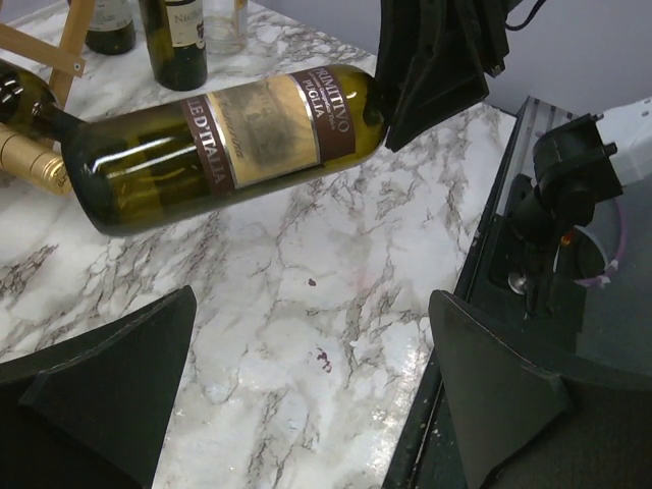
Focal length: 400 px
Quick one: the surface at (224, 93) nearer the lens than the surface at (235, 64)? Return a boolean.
true
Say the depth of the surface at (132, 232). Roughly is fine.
approximately 25 centimeters
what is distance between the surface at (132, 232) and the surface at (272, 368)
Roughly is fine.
approximately 18 centimeters
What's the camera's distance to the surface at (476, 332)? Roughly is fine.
approximately 10 centimeters
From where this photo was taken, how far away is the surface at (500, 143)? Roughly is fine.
approximately 61 centimeters
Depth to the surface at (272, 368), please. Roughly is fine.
approximately 36 centimeters
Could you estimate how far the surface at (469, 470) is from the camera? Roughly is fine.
approximately 11 centimeters
